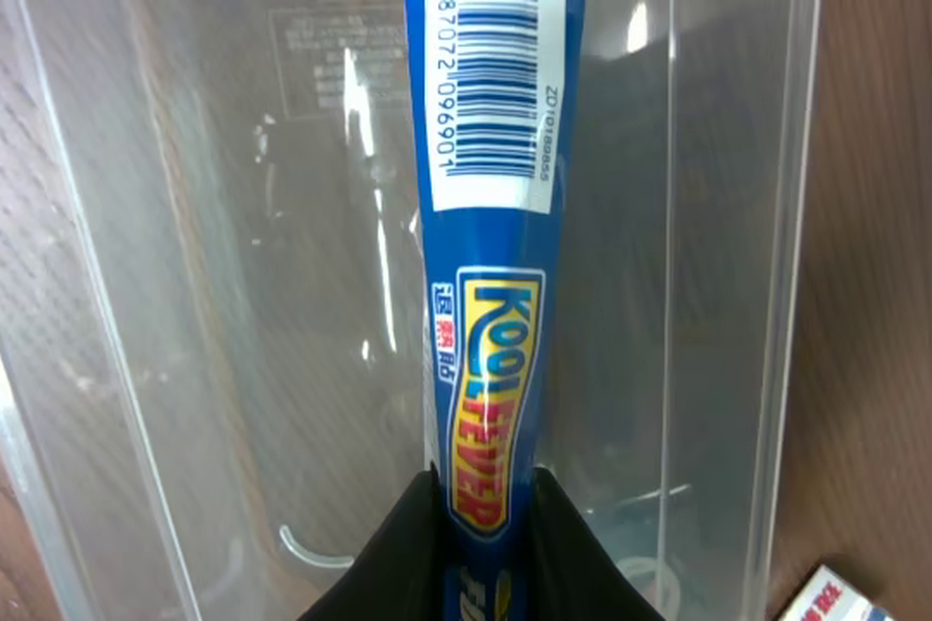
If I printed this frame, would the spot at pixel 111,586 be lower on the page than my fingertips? Yes.
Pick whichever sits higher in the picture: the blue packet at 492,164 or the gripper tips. The blue packet at 492,164.
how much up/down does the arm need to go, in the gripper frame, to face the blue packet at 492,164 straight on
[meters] Up 0.059 meters.
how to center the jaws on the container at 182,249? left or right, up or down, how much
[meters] Left 0.090 meters, up 0.018 meters.
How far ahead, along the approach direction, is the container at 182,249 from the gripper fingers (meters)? Roughly 0.086 meters.
